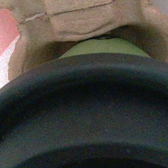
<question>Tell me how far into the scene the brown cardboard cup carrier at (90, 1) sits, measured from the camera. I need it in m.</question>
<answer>0.095 m</answer>
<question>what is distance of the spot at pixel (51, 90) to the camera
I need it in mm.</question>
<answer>63 mm</answer>
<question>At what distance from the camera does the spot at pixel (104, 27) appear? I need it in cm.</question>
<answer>10.1 cm</answer>
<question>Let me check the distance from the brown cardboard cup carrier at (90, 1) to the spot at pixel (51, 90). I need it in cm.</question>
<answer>5.3 cm</answer>
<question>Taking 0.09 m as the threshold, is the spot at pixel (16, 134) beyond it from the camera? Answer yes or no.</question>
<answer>No</answer>
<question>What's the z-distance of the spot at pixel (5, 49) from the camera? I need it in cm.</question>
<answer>15.8 cm</answer>
